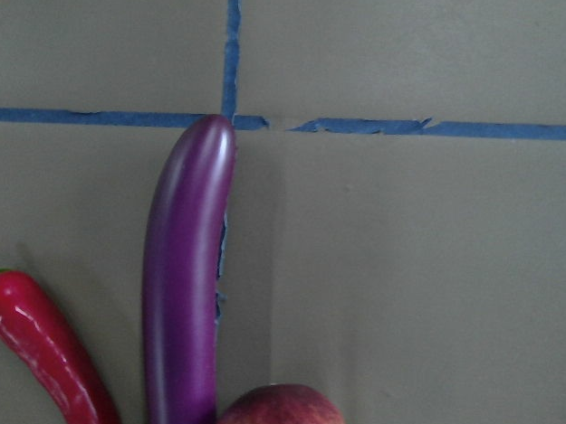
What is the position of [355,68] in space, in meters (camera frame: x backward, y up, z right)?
(-0.282, 0.097, 0.049)

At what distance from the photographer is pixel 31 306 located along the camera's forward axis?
0.25m

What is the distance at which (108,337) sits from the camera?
0.878 ft

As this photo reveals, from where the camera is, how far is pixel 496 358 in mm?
252

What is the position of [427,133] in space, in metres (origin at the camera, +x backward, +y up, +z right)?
(-0.273, 0.051, 0.095)

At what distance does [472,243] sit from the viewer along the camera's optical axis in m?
0.26

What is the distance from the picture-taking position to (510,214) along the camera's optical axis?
10.35 inches

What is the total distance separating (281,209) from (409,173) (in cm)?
8.6

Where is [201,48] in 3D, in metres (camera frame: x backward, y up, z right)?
(-0.291, 0.114, -0.056)

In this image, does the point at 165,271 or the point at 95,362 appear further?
the point at 95,362

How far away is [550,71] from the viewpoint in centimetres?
27.3

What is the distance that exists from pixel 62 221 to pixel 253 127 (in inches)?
5.60

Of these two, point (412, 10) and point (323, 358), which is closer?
point (323, 358)

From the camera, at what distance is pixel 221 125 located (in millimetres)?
251

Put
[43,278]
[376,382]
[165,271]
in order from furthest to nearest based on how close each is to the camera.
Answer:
[43,278], [376,382], [165,271]

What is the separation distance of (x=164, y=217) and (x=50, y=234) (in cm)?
9.9

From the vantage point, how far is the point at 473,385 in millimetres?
251

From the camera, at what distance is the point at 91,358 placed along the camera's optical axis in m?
0.27

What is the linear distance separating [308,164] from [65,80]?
18.1 cm

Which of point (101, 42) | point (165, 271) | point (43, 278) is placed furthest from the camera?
point (101, 42)

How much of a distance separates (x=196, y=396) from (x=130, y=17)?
0.26 m

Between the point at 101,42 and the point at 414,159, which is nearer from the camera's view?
the point at 414,159

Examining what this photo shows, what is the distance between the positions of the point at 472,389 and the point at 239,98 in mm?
236
